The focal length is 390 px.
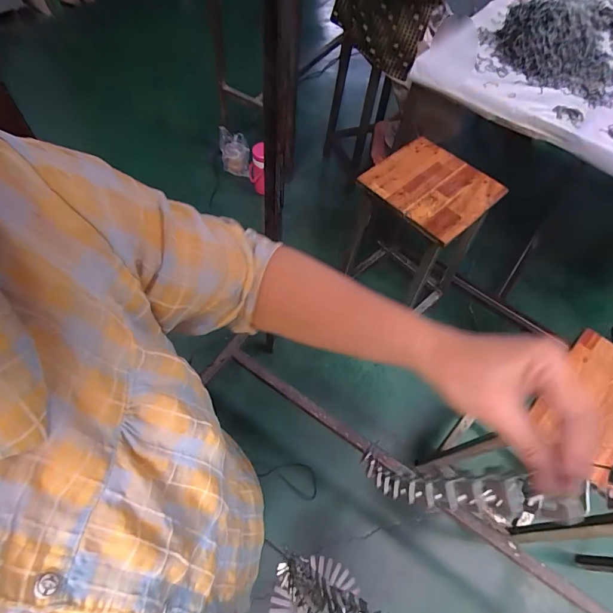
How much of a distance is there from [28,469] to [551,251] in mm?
2136

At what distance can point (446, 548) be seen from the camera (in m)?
1.251

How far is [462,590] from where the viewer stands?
1.086 metres

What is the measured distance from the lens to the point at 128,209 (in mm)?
232

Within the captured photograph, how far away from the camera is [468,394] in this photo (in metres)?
0.254

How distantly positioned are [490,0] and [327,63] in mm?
1354

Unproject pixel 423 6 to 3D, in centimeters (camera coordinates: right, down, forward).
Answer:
(37.2, -95.5, 123.1)

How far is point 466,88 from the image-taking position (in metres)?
1.035

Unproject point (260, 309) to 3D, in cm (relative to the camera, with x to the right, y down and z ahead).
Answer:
(-4.4, 0.3, 36.6)

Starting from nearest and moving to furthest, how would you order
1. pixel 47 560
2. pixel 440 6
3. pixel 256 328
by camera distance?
pixel 47 560
pixel 256 328
pixel 440 6

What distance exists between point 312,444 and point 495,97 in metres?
1.150

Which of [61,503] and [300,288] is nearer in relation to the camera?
[61,503]

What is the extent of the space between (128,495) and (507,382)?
0.773 ft

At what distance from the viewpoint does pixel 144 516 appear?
0.733 feet

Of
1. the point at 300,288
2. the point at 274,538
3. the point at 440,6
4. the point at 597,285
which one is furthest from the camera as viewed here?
the point at 597,285

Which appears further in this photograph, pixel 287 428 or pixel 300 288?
pixel 287 428

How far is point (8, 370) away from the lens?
0.168 meters

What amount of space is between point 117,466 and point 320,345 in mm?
195

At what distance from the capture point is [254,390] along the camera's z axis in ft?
4.264

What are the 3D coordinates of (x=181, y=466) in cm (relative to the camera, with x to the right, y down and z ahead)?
(-8.3, 10.7, 25.8)

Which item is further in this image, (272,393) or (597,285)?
(597,285)

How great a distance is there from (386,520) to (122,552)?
1172mm

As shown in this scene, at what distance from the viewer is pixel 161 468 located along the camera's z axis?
0.802 ft
